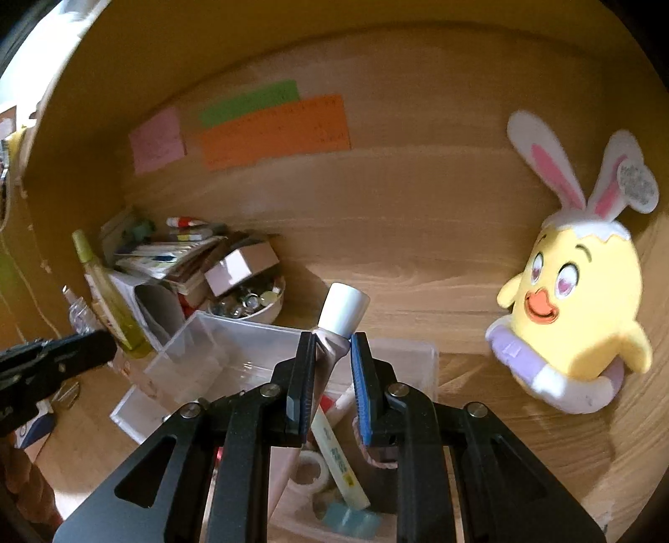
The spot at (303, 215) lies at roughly 309 millimetres from the camera.
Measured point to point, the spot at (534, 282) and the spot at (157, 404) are 379 millimetres apart.
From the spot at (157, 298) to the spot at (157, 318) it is 26 millimetres.
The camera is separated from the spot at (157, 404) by 195 millimetres.
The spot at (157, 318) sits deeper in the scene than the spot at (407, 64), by 94 millimetres.
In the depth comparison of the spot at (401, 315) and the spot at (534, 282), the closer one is the spot at (534, 282).
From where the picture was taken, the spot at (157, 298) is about 272 millimetres away.
